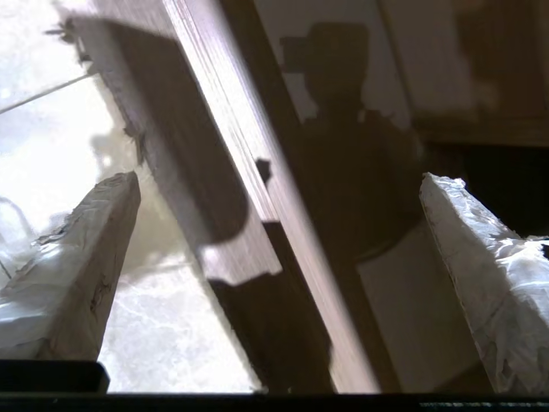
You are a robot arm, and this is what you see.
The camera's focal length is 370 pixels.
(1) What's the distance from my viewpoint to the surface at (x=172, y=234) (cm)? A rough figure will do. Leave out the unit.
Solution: 52
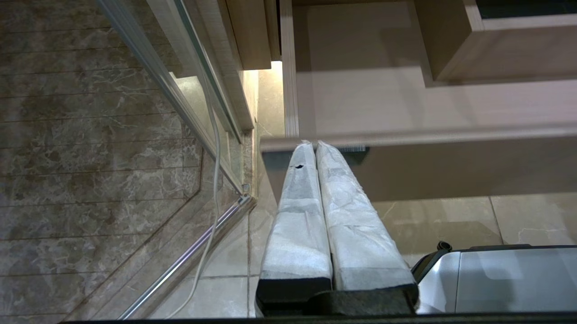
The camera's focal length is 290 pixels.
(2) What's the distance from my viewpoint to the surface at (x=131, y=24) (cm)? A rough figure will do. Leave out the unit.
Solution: 22
